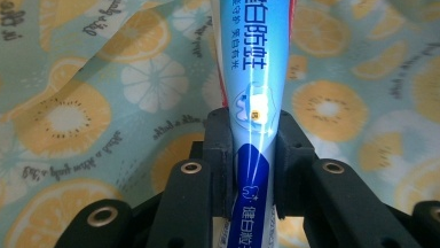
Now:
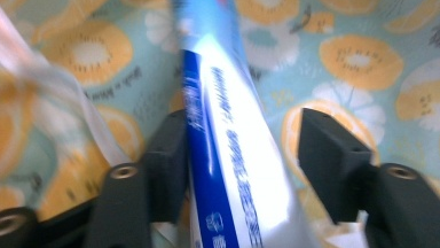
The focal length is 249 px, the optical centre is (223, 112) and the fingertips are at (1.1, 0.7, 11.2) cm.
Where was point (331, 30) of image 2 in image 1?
[304, 75]
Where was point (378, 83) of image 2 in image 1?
[345, 133]
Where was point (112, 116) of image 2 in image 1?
[96, 188]
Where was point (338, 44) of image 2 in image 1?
[310, 92]
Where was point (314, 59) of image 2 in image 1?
[288, 108]
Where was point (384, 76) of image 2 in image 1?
[350, 126]
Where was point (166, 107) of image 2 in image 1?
[148, 175]
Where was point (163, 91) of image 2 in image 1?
[144, 156]
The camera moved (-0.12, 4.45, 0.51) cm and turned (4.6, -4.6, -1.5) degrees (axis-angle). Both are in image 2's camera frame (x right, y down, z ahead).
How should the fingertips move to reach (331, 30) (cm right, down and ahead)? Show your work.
Match in image 1: (304, 75)
Lens distortion: small
Without the rotation = (304, 75) rotated by (-4.6, 4.6, 1.5) degrees = (327, 97)
Disparity in y = 97 - 30 = 67 px
Pixels from centre = 97 - 112 = -15 px
Depth = (focal length * move down - pixels from centre * move ahead) / disparity = (249 * 4.45 - (-15) * 0.51) / 67 = (1108.05 - (-7.65)) / 67 = 1115.7 / 67 = 16.7 cm
Right of the camera = (x - centre x) * depth / focal length = (331 - 223) * 16.7 / 249 = 7.2 cm
Down from the camera = (y - centre y) * depth / focal length = (30 - 112) * 16.7 / 249 = -5.5 cm
From the fingertips = (right, down, depth) - fingertips = (7.2, -5.5, 16.7) - (1.1, 0.7, 11.2) = (6.1, -6.2, 5.5) cm
Would closing now pinch that exact spot? no
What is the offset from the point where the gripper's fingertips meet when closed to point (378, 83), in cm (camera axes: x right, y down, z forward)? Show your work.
Match in image 1: (345, 133)
Lens distortion: small
Without the rotation = (345, 133) rotated by (-4.6, 4.6, 1.5) degrees = (371, 158)
Disparity in y = 158 - 83 = 75 px
Pixels from centre = 158 - 112 = 46 px
Depth = (focal length * move down - pixels from centre * move ahead) / disparity = (249 * 4.45 - 46 * 0.51) / 75 = (1108.05 - 23.46) / 75 = 1084.59 / 75 = 14.5 cm
Right of the camera = (x - centre x) * depth / focal length = (378 - 223) * 14.5 / 249 = 9.0 cm
Down from the camera = (y - centre y) * depth / focal length = (83 - 112) * 14.5 / 249 = -1.7 cm
From the fingertips = (right, down, depth) - fingertips = (9.0, -1.7, 14.5) - (1.1, 0.7, 11.2) = (7.9, -2.4, 3.3) cm
Would closing now pinch that exact spot? no
